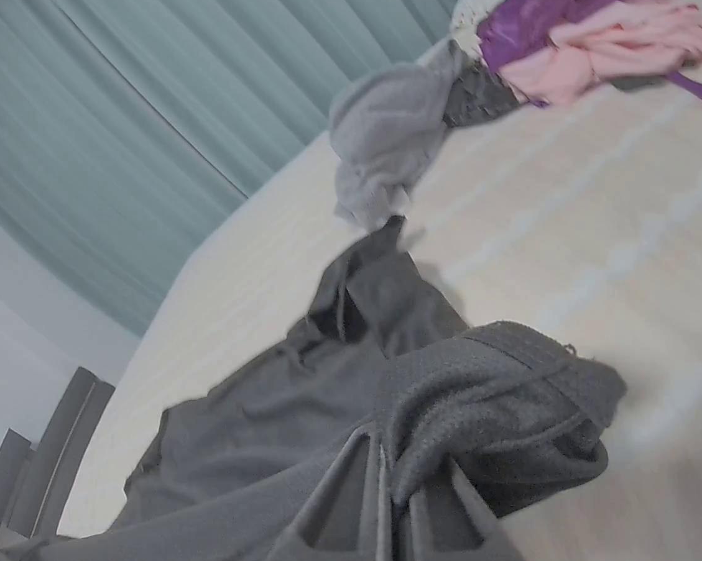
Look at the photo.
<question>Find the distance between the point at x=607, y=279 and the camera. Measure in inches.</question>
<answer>5.7 in</answer>
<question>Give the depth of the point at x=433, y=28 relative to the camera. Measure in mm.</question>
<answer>1153 mm</answer>
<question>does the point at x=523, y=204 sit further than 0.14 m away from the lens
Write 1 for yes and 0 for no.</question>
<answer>1</answer>
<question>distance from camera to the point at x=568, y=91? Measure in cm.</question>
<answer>24.8 cm</answer>
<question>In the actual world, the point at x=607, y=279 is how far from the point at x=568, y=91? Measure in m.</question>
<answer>0.231 m</answer>
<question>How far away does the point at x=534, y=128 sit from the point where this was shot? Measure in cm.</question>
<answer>27.0 cm</answer>
